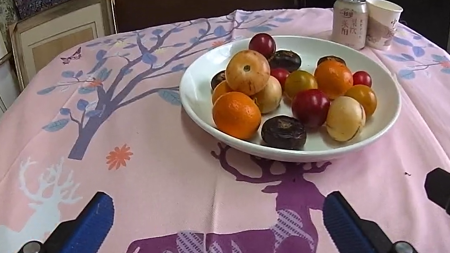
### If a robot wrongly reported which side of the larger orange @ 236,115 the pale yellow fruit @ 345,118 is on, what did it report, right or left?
left

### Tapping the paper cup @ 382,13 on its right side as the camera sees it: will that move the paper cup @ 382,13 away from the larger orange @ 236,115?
no

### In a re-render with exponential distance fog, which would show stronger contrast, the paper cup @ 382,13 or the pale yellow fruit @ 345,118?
the pale yellow fruit

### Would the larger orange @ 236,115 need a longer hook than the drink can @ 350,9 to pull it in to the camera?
no

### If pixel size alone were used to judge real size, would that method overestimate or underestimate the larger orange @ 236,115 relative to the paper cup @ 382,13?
overestimate

